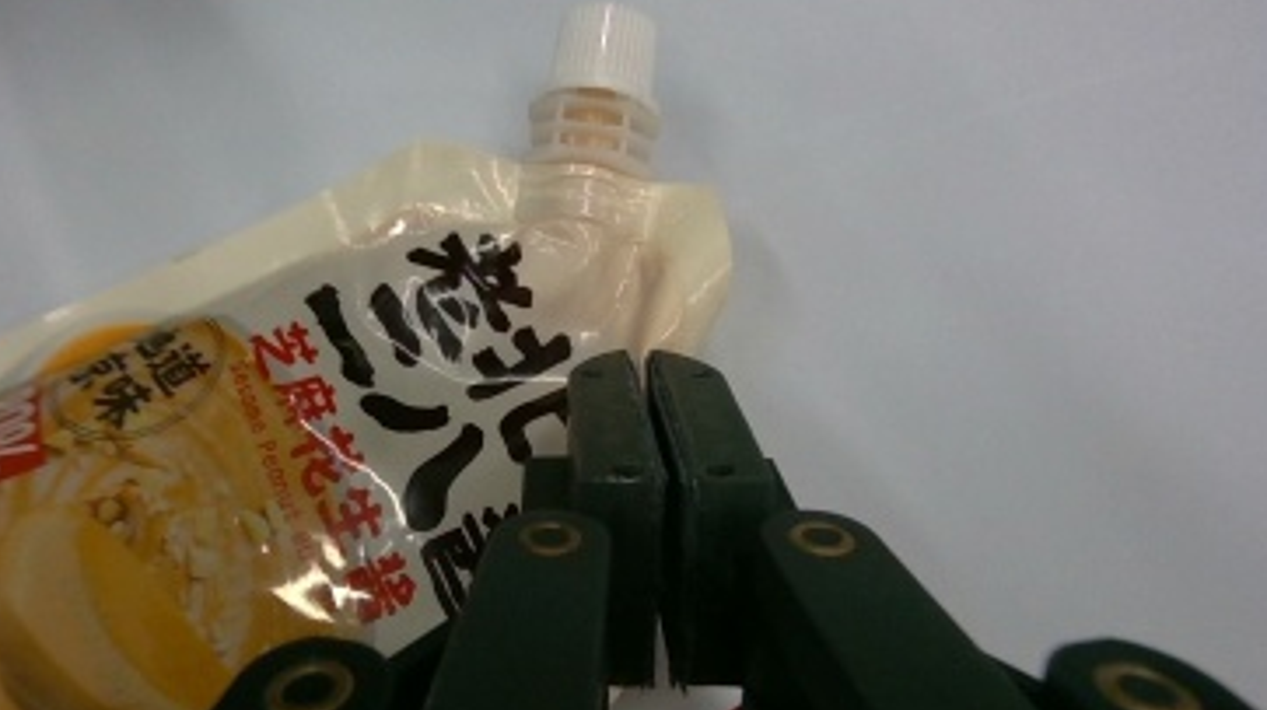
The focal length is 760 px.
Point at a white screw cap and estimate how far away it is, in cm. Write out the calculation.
Pixel: (607, 33)
Endpoints: (561, 42), (654, 61)
Apparent size = √((654 - 561)² + (61 - 42)²) = 95 px
Physical size ≈ 1.6 cm
Depth = focal length · physical size / apparent size = 760 · 1.6 / 95 = 12.8 cm
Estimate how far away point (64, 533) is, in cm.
9.7
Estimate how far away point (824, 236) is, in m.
0.138
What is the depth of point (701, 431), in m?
0.081
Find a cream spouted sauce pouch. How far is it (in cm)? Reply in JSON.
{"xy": [190, 480], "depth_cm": 10.2}
